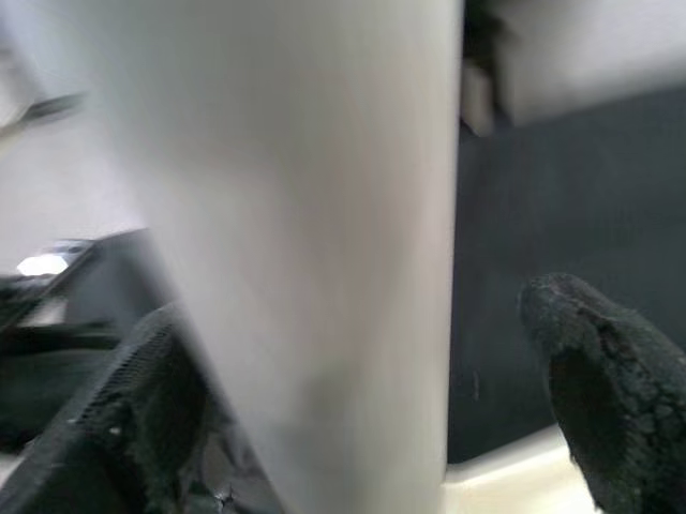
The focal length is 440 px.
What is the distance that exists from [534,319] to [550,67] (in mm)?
882

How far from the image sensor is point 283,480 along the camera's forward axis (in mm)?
77

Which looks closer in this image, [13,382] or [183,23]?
[183,23]

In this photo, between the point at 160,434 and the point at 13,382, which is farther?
the point at 13,382

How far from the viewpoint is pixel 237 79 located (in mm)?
53

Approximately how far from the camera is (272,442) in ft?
0.24

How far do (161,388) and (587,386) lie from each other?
0.227 ft

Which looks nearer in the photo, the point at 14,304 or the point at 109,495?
the point at 109,495

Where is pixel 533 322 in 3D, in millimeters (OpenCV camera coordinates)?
(38, 14, 88)

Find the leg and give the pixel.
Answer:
[322, 246]

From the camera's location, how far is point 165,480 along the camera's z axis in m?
0.07

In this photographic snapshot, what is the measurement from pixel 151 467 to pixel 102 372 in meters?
0.02

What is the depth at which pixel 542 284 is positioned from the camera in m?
0.09

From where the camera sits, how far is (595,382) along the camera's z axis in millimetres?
70

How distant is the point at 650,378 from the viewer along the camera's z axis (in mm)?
60

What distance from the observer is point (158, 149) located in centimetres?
5.7

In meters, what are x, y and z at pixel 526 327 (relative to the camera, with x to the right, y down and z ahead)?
(0.038, 0.016, 0.091)

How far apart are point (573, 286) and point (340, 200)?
0.171 ft
